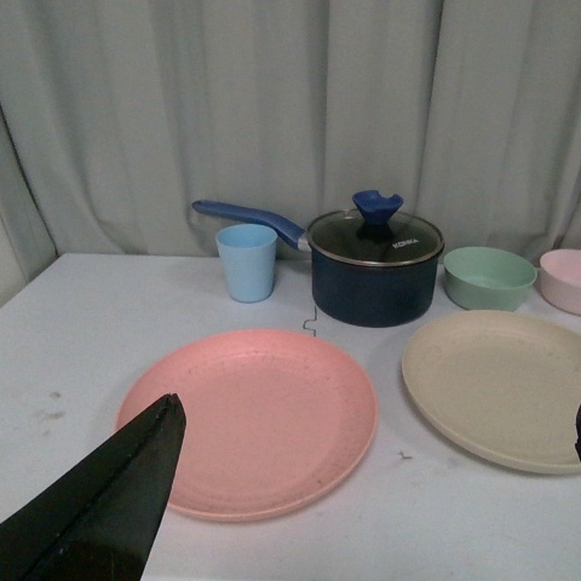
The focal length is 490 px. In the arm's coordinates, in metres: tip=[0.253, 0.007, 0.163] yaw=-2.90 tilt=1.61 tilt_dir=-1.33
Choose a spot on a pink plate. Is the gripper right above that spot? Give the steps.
Pink plate: pixel (251, 419)
Spot straight below the gripper: below the picture
Offset right in the picture: about -0.069 m
Offset up in the picture: about 0.263 m
Picture right, in the arm's axes = (cos(yaw), sin(yaw)) = (cos(-2.90), sin(-2.90)) = (-0.971, -0.239)
Picture up, in the arm's axes = (-sin(yaw), cos(yaw)) = (0.239, -0.971)
Move = offset right * picture right + offset up * picture up = -0.069 * (-0.971, -0.239) + 0.263 * (0.239, -0.971) = (0.130, -0.239) m
Goal = tip + move = (0.253, 0.007) + (0.130, -0.239) = (0.383, -0.232) m
Distance to move = sqrt(0.130^2 + (-0.239)^2) = 0.272 m
Lined up (within 0.02 m)? 0.272 >= 0.02, so no
